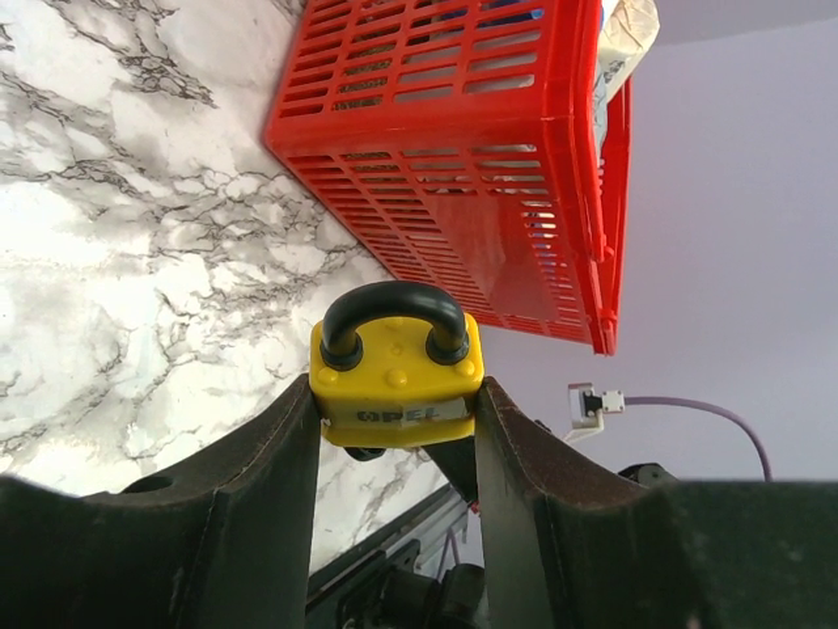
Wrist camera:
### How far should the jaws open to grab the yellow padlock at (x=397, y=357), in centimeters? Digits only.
4.3

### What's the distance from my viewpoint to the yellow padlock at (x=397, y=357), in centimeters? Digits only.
12.9

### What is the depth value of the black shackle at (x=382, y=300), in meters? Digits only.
0.106

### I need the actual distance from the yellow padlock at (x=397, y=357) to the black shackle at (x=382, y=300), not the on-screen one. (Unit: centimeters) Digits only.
2.7

